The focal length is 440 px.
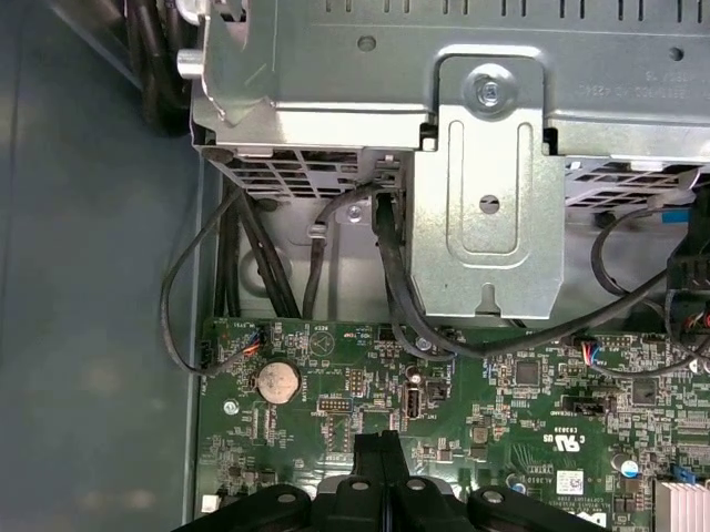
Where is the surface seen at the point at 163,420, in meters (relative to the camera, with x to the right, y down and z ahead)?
(-0.080, 0.064, 0.186)

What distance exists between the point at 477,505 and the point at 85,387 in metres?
0.11

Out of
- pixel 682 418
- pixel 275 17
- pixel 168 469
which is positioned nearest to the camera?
pixel 275 17

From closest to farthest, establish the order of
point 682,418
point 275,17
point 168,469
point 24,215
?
point 24,215, point 275,17, point 168,469, point 682,418

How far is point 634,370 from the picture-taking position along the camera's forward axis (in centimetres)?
21.6

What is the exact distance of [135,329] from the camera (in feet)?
0.53

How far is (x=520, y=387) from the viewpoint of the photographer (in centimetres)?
21.7

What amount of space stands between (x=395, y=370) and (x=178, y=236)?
0.12 metres

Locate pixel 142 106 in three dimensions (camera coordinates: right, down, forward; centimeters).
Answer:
(-7.4, -5.8, 15.5)

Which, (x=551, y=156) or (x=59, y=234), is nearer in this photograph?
(x=59, y=234)

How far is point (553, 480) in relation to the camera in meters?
0.21

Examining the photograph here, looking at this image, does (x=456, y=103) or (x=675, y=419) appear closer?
(x=456, y=103)

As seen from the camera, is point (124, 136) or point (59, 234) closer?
point (59, 234)

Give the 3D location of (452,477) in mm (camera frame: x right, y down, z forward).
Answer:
(49, 102, 215)

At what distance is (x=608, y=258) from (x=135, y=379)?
0.23 m

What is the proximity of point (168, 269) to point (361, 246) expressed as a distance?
0.10 meters

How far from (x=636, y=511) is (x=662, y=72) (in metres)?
0.20

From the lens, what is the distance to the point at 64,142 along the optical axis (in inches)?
4.63

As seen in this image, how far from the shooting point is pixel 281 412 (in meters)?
0.22

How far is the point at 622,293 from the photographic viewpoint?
20.4cm

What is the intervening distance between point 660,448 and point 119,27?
0.29 metres

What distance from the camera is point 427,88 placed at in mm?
141

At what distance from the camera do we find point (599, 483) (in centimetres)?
21.4
